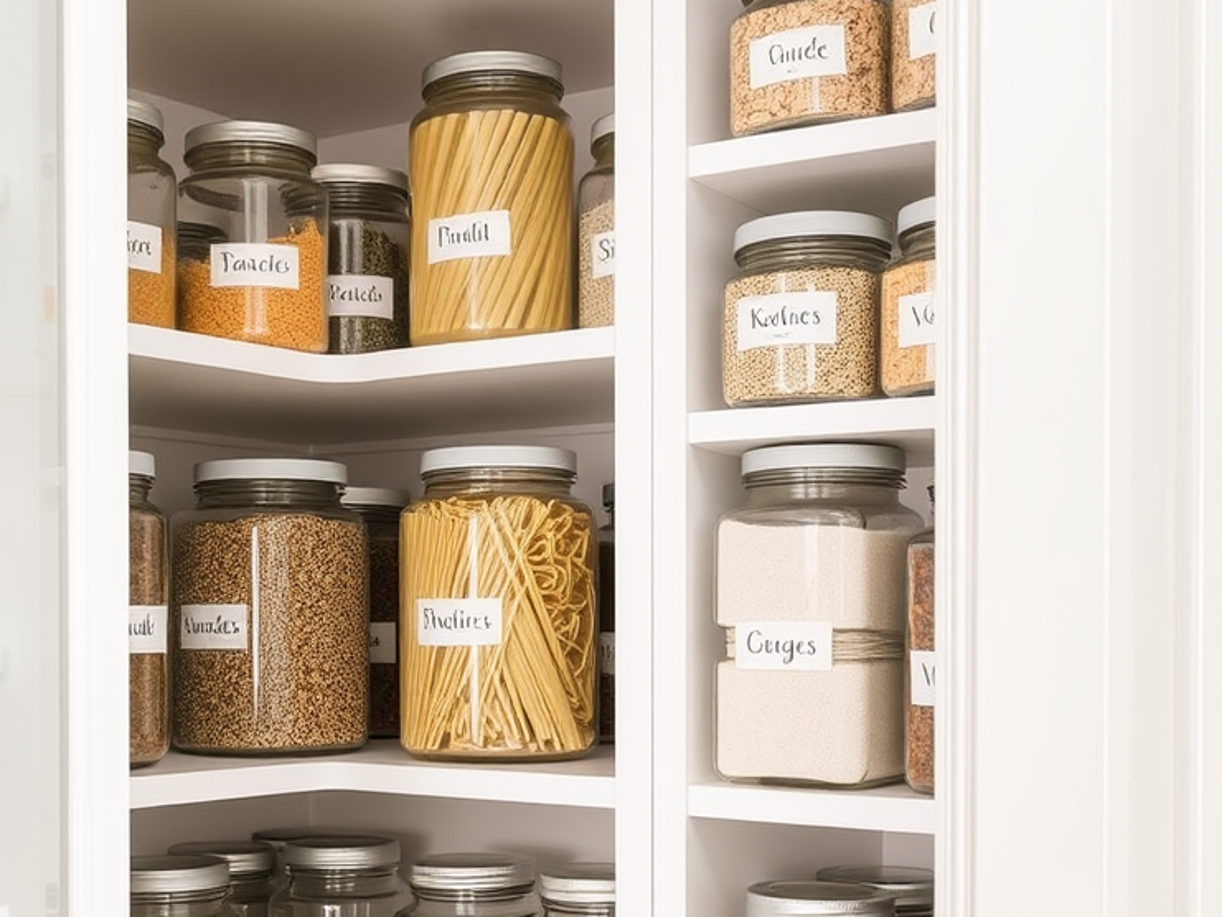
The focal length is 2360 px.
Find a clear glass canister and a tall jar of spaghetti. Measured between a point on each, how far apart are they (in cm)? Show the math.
Clear glass canister: pixel (813, 617), depth ≈ 134.4 cm
Tall jar of spaghetti: pixel (497, 607), depth ≈ 147.3 cm
Difference across the image ≈ 17.5 cm
Depth difference = 147.3 − 134.4 = 12.9 cm
Total distance = √(difference across the image² + depth difference²) = √(17.5² + 12.9²) = 21.7 cm
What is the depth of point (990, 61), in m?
1.113
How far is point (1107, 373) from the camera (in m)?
1.095
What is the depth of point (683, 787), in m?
1.387
